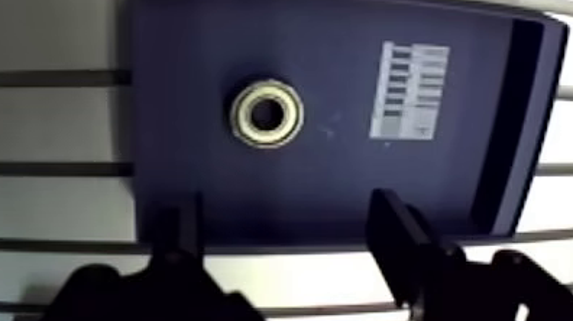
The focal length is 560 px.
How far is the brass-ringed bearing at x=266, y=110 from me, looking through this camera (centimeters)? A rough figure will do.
26 centimeters

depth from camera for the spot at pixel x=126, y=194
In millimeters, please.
282 millimeters

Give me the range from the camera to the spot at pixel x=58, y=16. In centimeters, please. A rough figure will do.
23 centimeters

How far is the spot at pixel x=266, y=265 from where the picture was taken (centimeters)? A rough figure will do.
32 centimeters

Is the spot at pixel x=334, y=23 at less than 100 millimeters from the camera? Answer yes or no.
No

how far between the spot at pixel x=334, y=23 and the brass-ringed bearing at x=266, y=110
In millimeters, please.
52 millimeters

